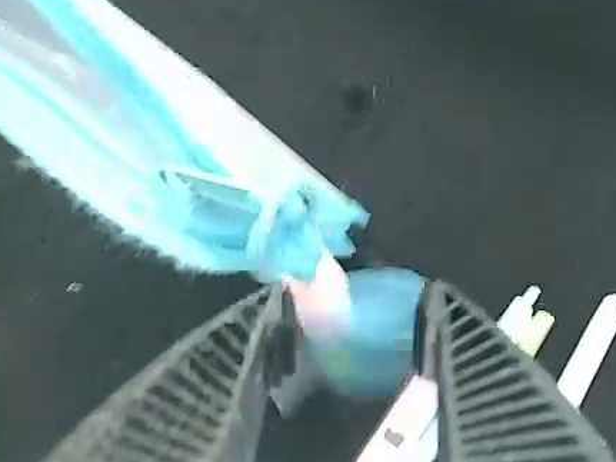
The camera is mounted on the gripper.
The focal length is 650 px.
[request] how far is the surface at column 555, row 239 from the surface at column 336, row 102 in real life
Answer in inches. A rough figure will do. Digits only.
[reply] 5
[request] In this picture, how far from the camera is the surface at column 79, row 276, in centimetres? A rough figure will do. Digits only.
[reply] 31
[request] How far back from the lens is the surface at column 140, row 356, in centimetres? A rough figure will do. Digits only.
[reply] 30
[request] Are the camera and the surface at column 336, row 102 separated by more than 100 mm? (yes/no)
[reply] Yes
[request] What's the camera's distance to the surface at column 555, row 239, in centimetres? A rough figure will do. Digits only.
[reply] 34
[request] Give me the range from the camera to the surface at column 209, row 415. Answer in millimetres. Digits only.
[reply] 97
